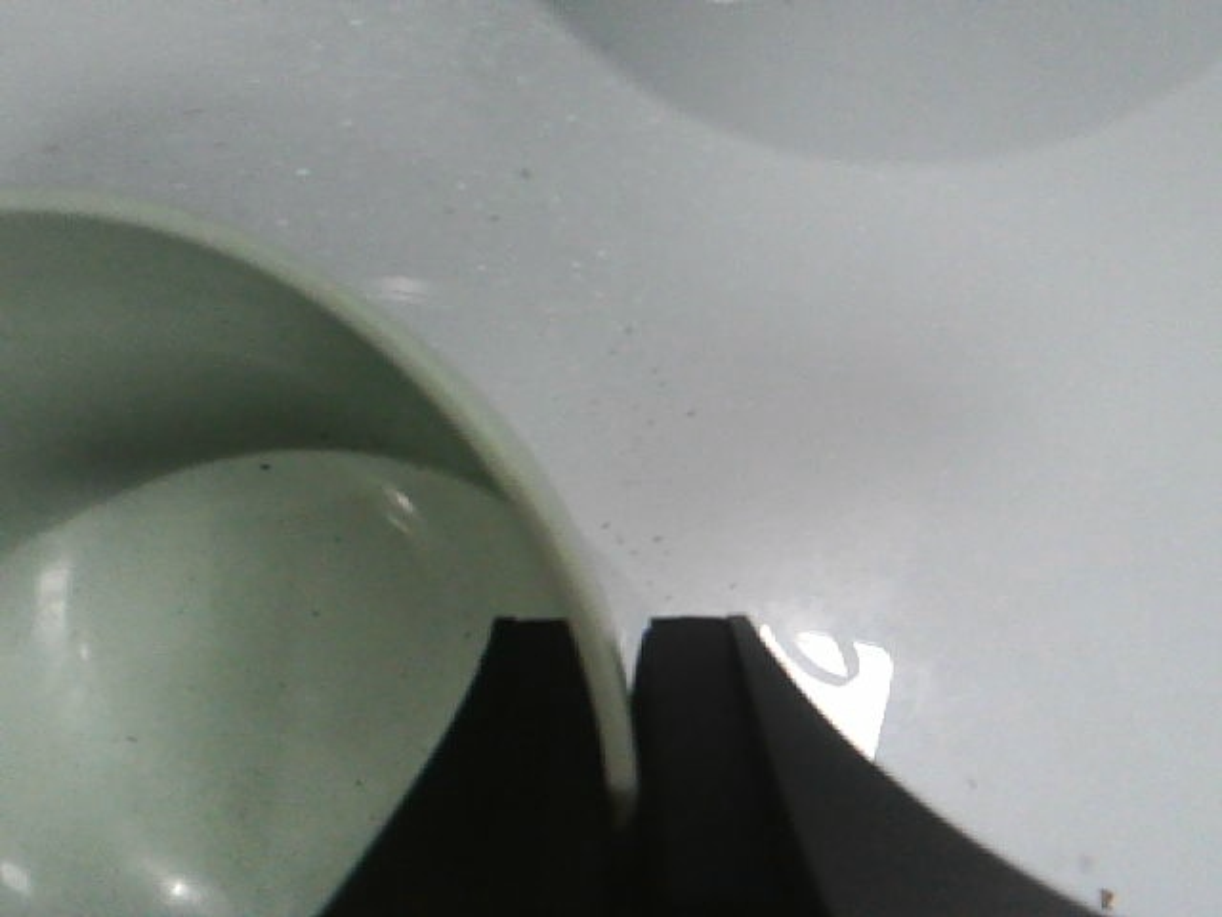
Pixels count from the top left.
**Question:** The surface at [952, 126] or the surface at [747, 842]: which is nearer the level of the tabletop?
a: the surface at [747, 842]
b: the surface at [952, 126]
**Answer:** b

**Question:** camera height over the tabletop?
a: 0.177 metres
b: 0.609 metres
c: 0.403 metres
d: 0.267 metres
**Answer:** a

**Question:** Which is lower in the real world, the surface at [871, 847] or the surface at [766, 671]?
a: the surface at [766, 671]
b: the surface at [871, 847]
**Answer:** a

